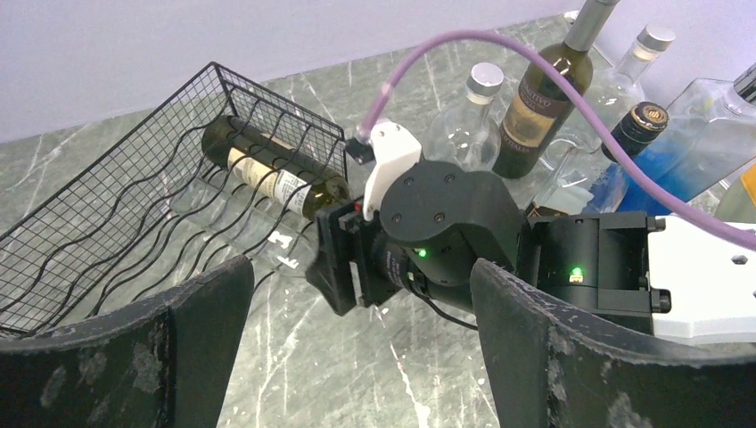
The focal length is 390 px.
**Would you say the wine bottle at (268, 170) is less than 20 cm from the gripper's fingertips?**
no

